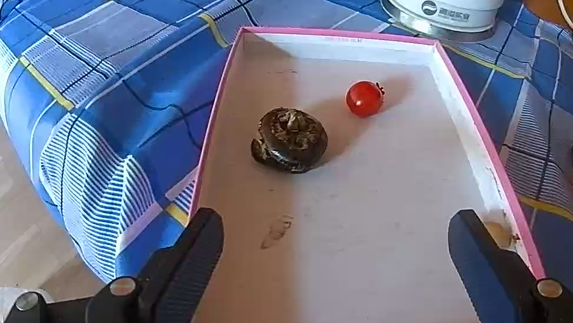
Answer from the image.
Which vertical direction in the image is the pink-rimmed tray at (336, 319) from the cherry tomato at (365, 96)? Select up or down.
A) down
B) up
A
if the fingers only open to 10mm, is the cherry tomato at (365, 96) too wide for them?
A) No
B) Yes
B
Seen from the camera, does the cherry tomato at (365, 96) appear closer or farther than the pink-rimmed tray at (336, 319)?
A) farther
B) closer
A
